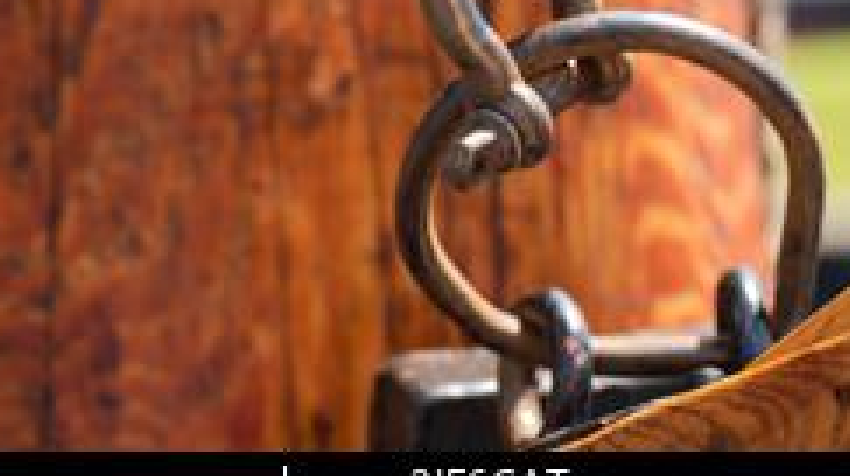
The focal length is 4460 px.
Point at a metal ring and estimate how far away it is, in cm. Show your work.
Pixel: (606, 47)
Endpoints: (400, 236), (816, 138)
Apparent size = √((816 − 400)² + (236 − 138)²) = 427 px
Physical size ≈ 12.2 cm
Distance = focal length × physical size / apparent size = 4460 × 12.2 / 427 = 127.4 cm
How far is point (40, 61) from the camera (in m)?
1.543
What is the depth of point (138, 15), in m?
1.542
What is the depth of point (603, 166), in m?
1.572
